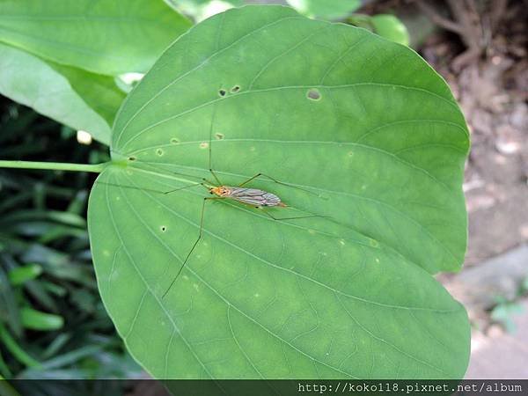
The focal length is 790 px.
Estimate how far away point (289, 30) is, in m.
0.15
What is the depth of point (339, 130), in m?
0.16
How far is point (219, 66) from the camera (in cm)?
15.3
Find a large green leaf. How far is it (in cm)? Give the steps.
Location: (262, 262)
Endpoints: (135, 88), (468, 352)
Apparent span = √((468 - 135)² + (352 - 88)²) = 425 px
Real span ≈ 8.3 cm
Depth = focal length × real span / apparent span = 790 × 8.3 / 425 = 15.4 cm
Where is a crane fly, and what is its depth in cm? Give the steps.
Location: (228, 194)
Endpoints: (103, 183), (318, 195)
Apparent span = √((318 - 103)² + (195 - 183)²) = 215 px
Real span ≈ 4.3 cm
Depth = focal length × real span / apparent span = 790 × 4.3 / 215 = 15.8 cm
